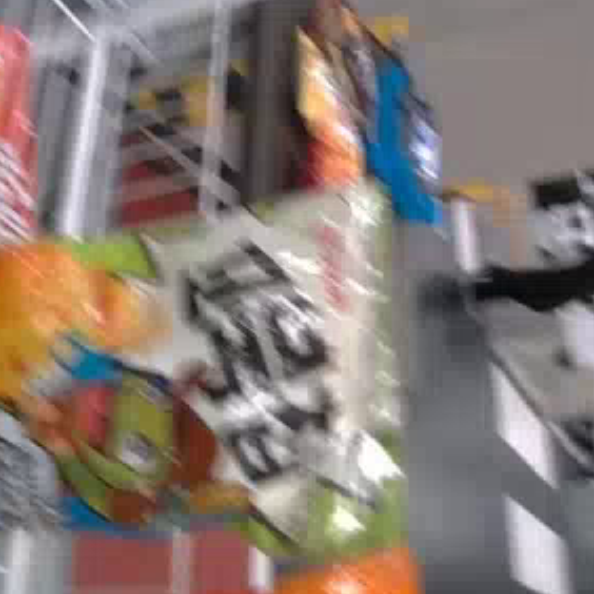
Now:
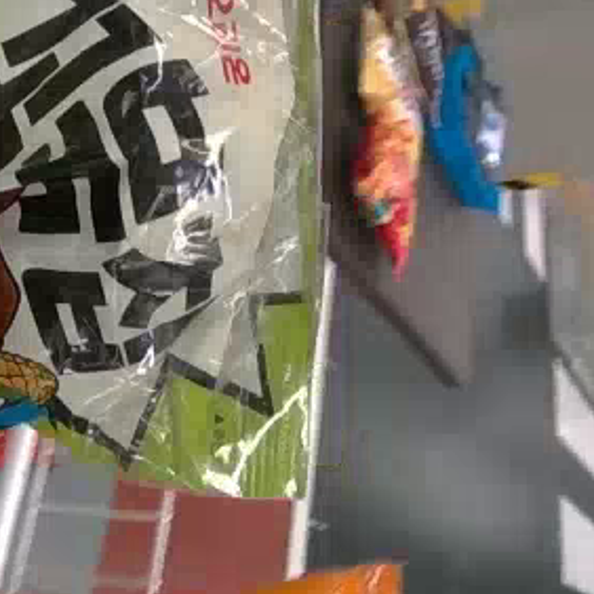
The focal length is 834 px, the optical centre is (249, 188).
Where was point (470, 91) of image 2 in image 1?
[402, 108]
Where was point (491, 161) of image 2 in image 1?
[425, 174]
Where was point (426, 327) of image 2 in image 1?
hidden
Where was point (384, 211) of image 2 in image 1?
hidden
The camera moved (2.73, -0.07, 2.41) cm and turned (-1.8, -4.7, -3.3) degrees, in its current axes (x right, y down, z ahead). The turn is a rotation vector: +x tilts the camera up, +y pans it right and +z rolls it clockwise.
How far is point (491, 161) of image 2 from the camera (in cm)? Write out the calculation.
In image 1: (425, 174)
Lens distortion: small
Without the rotation = (425, 174) rotated by (1.8, 4.7, 3.3) degrees = (499, 160)
Disparity in x = 499 - 491 = 8 px, too small to triangulate
Depth by eye ~ 172.7 cm
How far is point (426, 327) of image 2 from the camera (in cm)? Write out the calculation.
In image 1: hidden, so can't triangulate
Depth by eye ~ 146.8 cm
